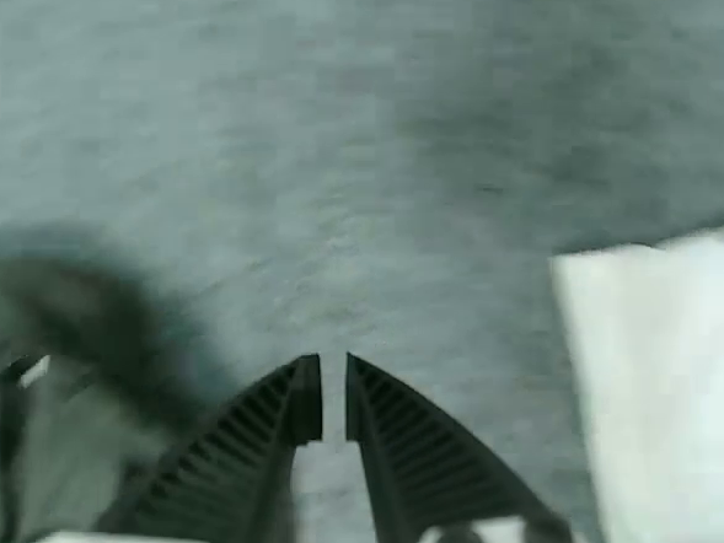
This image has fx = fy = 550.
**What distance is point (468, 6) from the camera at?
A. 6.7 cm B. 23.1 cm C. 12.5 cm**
B

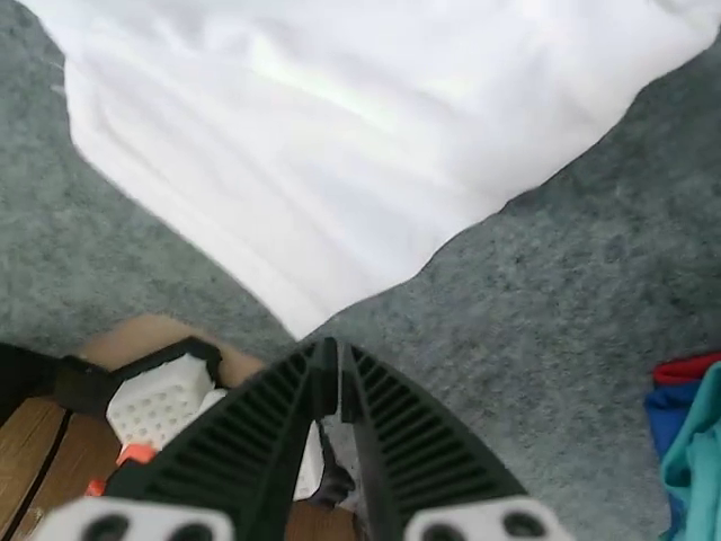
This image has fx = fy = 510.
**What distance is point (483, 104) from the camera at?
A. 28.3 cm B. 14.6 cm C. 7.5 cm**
B

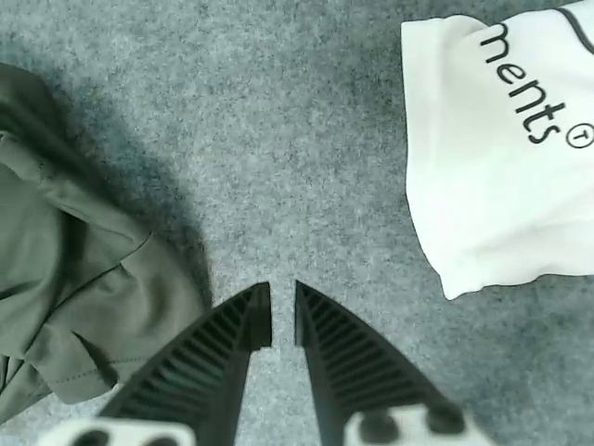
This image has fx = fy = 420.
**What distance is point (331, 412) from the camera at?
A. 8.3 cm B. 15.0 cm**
A

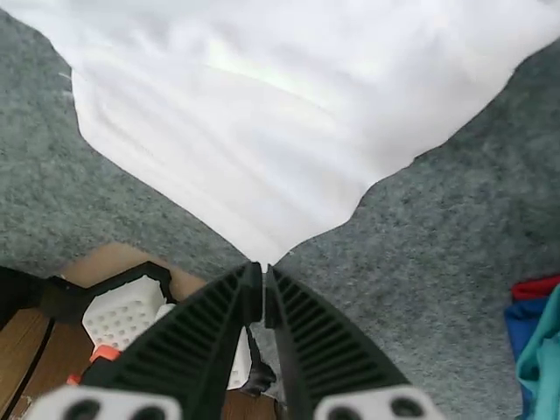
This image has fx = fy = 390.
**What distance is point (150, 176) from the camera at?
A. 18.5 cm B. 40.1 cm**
A

